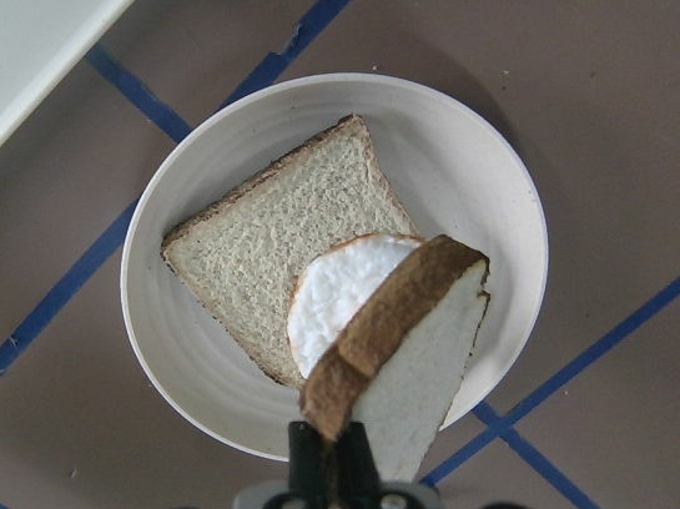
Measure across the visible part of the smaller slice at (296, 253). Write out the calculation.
Actual span ≈ 10.2 cm
Endpoints: (220, 322), (384, 176)
Span in the image = √((384 - 220)² + (322 - 176)²) = 220 px
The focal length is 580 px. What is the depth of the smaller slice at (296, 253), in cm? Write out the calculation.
Distance from the camera = focal length · actual span / span in the image = 580 · 10.2 / 220 = 26.9 cm
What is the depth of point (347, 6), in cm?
24.7
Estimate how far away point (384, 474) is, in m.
0.181
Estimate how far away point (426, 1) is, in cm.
24.8
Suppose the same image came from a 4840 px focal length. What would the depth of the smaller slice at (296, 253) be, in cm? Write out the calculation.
Distance from the camera = focal length · actual span / span in the image = 4840 · 10.2 / 220 = 224.4 cm
